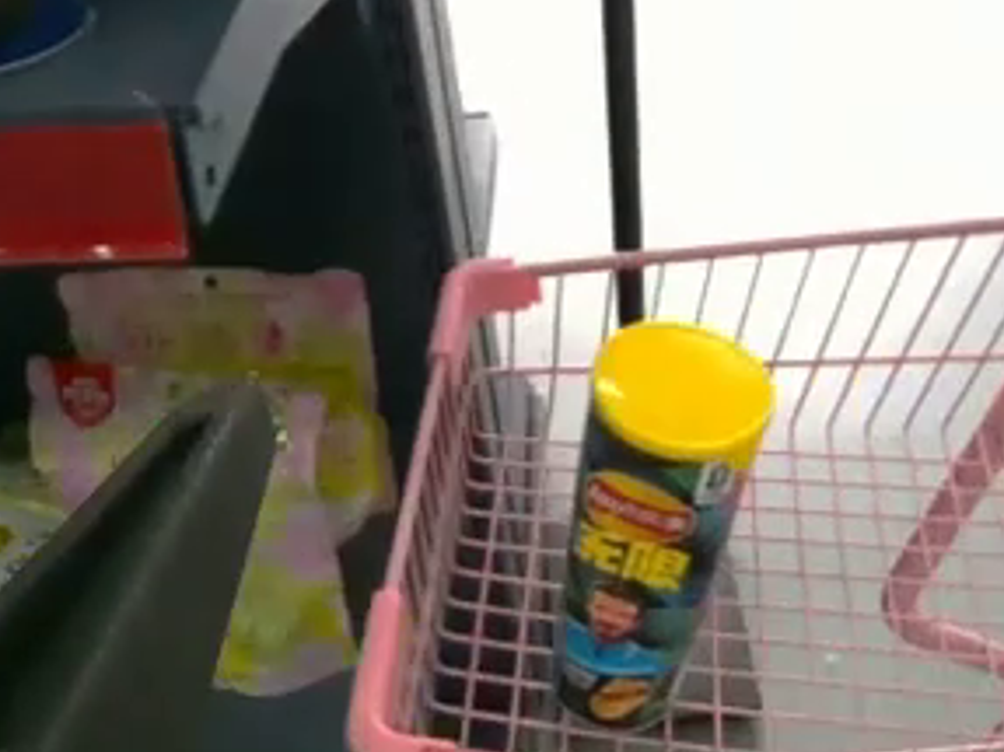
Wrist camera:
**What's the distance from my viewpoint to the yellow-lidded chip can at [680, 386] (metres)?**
0.432

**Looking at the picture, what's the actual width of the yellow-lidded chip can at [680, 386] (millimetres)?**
62

